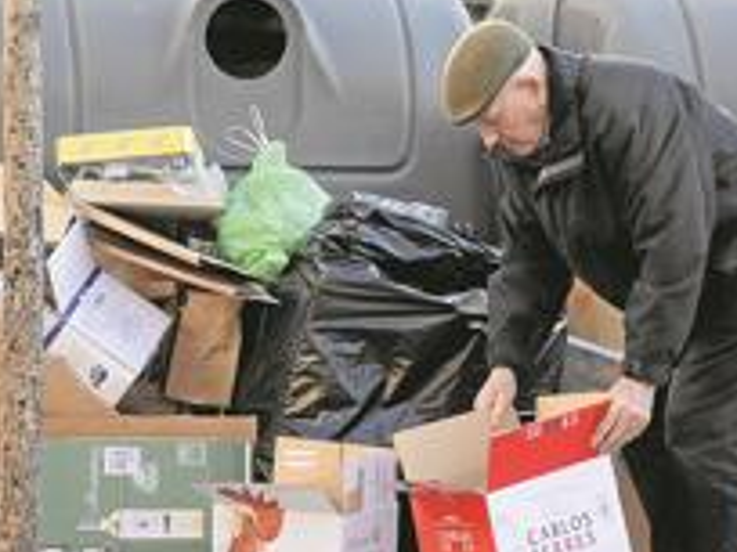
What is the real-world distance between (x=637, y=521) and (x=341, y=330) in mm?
881

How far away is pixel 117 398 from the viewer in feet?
18.7

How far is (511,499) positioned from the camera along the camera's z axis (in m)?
5.23

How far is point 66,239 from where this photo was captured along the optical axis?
5.67m

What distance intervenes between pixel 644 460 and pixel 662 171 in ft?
2.57

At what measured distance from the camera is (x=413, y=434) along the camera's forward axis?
17.5 ft

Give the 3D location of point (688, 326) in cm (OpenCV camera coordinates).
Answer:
(69, 11, 530)

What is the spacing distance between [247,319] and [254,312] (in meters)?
0.03

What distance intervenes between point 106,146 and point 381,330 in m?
0.83

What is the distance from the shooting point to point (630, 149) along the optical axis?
5306mm

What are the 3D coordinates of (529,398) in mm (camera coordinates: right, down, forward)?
(382, 294, 5837)

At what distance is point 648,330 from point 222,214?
46.8 inches

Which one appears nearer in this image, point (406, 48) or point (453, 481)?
point (453, 481)

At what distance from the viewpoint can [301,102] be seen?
640 centimetres

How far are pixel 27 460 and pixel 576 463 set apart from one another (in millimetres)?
1277

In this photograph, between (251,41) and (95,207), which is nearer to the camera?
(95,207)

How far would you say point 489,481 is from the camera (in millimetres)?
5191

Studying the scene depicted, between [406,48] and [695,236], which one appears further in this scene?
[406,48]

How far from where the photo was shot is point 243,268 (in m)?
5.86

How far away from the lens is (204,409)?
5.87 m

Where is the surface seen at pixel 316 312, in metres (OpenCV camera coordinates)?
(-0.13, 0.09, 5.83)
